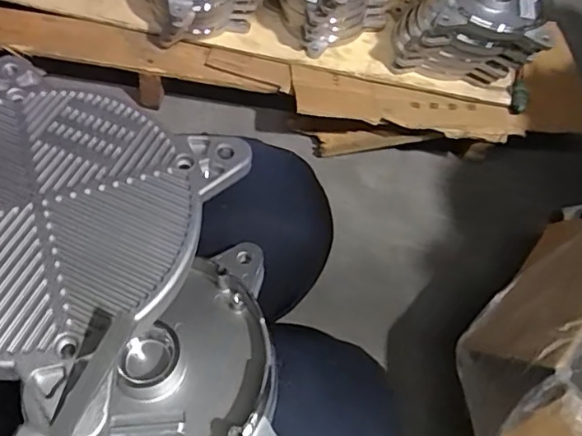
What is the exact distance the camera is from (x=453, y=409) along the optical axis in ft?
2.364

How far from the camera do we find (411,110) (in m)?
0.809

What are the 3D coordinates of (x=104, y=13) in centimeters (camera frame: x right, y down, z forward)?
(-28.7, -31.6, 76.7)

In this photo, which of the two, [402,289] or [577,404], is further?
[402,289]

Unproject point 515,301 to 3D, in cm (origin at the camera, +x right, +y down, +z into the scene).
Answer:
(23.7, 8.7, 65.9)

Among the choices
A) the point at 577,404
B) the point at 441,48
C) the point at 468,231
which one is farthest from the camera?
the point at 468,231

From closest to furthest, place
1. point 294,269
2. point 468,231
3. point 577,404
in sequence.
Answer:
point 294,269, point 577,404, point 468,231

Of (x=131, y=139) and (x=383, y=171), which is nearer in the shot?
(x=131, y=139)

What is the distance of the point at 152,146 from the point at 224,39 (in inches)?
23.92

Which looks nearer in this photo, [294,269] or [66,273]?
[66,273]

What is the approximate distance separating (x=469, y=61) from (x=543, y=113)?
0.522ft

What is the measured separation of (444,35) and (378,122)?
0.141m

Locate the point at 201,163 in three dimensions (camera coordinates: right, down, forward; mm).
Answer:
(-42, -25, 243)

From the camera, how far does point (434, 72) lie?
823mm

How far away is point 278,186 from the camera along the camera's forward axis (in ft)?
1.321

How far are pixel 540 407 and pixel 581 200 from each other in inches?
16.76

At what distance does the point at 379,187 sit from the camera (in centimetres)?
85.1

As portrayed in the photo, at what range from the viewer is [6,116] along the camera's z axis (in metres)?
0.240

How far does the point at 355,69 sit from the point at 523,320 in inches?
15.71

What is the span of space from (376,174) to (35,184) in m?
0.682

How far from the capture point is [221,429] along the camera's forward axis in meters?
0.288

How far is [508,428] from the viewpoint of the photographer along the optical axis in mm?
580

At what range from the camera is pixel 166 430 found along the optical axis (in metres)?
0.287
